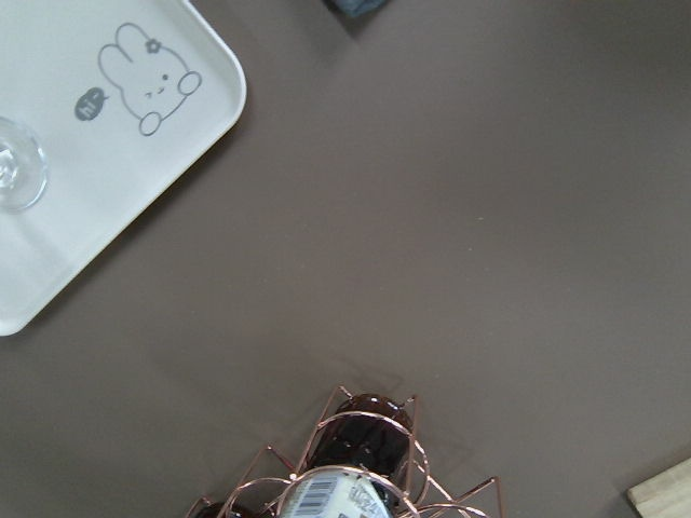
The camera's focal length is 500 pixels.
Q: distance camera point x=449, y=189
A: ~350 mm
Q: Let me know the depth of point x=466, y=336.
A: ~380 mm
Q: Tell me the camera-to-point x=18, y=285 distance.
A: ~400 mm
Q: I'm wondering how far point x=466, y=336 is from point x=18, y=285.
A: ~357 mm
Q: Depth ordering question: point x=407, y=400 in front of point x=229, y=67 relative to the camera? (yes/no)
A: no
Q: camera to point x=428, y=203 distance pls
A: ~354 mm
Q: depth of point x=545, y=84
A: ~326 mm
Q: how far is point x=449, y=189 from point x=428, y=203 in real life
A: ~18 mm
